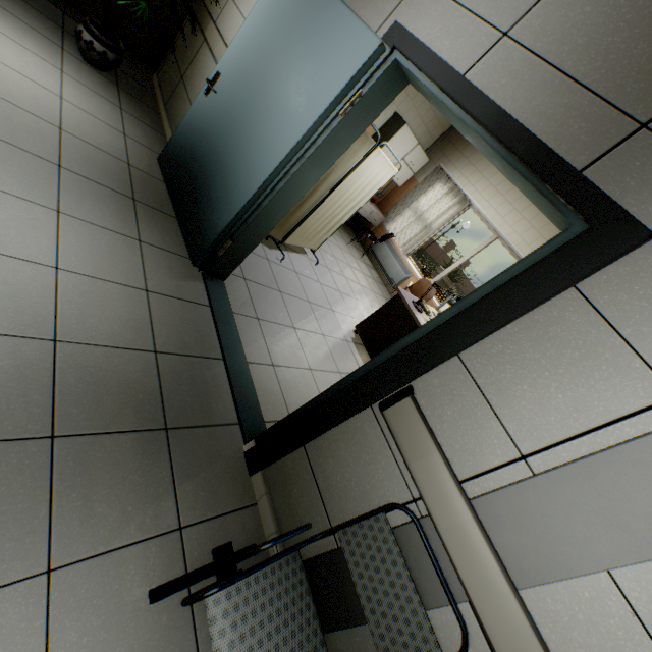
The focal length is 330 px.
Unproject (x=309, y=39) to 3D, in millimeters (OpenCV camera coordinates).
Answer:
(-114, -1948, 2215)

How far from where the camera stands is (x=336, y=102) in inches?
81.0

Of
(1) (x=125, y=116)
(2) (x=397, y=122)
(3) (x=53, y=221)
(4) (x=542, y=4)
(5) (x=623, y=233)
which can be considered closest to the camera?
(5) (x=623, y=233)

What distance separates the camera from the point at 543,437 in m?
1.18

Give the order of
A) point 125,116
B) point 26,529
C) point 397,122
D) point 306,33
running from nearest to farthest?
point 26,529 → point 306,33 → point 125,116 → point 397,122

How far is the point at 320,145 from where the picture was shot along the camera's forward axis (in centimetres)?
219

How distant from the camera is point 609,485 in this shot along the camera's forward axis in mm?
1039

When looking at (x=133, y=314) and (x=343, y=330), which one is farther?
(x=343, y=330)

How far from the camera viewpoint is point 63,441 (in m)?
1.43

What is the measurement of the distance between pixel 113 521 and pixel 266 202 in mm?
2093

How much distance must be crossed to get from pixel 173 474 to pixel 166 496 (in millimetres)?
111

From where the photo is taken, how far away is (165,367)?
2018 millimetres

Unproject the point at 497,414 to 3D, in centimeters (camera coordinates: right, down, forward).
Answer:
(68, 35, 129)

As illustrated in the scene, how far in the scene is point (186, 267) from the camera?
8.91 ft

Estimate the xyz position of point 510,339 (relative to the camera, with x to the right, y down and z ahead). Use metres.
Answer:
(0.74, 0.05, 1.30)

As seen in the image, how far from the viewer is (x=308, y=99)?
2.16 meters

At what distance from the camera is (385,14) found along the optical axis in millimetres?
2035

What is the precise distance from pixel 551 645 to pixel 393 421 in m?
0.86

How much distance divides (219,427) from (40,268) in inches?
52.8

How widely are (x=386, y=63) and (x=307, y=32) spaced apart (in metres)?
0.72

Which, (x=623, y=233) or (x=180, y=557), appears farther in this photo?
(x=180, y=557)

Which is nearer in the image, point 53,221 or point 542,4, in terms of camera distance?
point 542,4

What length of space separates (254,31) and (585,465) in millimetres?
3481
